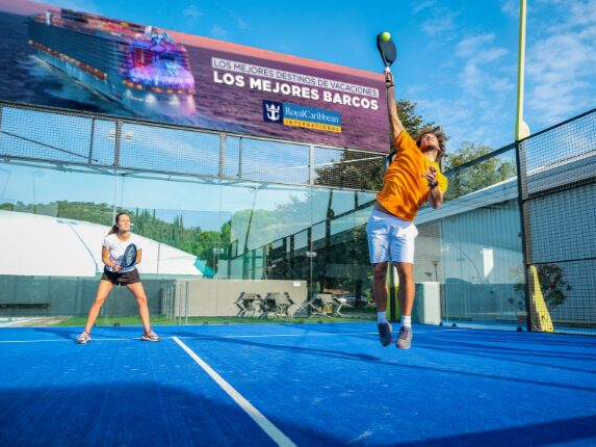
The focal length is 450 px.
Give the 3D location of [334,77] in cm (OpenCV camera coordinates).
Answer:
(90, -362, 1114)

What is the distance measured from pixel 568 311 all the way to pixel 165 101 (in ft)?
28.3

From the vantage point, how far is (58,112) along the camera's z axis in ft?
29.8

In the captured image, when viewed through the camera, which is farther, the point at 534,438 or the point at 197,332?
the point at 197,332

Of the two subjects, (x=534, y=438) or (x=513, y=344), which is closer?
(x=534, y=438)

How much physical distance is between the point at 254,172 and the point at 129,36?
3.85 m

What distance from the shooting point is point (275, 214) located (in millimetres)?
10693

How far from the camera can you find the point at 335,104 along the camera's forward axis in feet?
36.0

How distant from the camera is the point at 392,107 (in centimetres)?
370

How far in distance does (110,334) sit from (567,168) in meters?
7.15

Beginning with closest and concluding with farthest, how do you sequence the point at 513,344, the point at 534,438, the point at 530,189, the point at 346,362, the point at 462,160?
1. the point at 534,438
2. the point at 346,362
3. the point at 513,344
4. the point at 530,189
5. the point at 462,160

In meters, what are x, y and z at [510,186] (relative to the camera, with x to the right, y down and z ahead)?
(3.77, -0.66, 7.99)

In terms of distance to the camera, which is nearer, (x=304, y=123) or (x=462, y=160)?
(x=304, y=123)

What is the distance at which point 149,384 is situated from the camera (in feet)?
8.30

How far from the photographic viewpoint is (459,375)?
2.88 m

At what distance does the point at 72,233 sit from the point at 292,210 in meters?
4.80

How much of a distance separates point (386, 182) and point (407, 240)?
1.72 feet

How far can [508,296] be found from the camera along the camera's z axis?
8.18m

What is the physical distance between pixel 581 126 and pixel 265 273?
6.62 metres

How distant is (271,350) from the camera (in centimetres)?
423

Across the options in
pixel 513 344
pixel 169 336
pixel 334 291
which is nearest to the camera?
pixel 513 344

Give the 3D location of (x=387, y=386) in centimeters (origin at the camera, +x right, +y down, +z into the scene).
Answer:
(50, 91, 253)

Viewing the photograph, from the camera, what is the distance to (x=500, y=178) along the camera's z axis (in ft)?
27.6
